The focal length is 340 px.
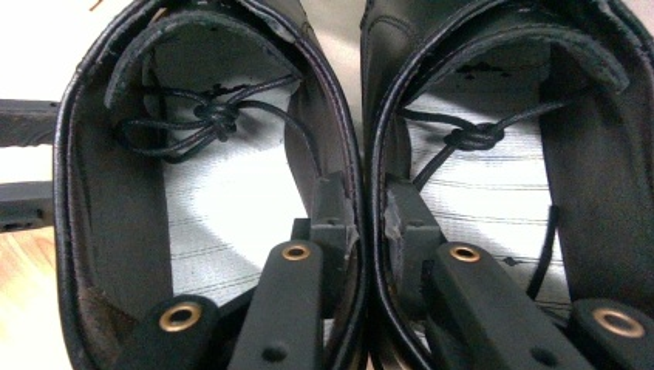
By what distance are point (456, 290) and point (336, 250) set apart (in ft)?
0.10

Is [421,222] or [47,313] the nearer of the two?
[421,222]

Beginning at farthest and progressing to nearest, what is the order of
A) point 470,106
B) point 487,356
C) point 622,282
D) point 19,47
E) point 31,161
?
point 19,47 → point 31,161 → point 470,106 → point 622,282 → point 487,356

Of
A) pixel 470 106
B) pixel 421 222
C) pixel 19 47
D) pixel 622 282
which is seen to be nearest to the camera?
pixel 421 222

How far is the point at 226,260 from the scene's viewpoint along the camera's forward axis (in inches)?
7.79

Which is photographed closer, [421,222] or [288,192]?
[421,222]

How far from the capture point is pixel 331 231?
0.08 meters

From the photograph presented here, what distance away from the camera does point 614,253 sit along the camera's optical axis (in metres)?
0.14

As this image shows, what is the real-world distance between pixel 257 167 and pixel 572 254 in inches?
7.18

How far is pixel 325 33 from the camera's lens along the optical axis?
0.841 feet

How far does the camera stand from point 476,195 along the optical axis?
19.3 centimetres

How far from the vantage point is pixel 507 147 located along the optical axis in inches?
7.68

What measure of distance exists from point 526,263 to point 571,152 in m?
0.06

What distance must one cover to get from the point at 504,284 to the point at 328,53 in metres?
0.22

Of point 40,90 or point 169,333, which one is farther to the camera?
point 40,90

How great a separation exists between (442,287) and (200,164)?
0.582 feet

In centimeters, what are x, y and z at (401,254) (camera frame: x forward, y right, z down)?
(8.1, 1.8, 1.7)

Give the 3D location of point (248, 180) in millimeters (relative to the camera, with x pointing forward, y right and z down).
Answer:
(210, -49, -3)

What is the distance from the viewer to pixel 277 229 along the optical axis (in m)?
0.20

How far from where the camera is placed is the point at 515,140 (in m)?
0.20

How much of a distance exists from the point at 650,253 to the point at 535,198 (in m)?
0.08

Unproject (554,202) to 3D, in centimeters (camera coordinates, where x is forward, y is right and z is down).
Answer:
(18.8, 12.8, 1.0)

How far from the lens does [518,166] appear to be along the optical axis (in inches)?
7.66
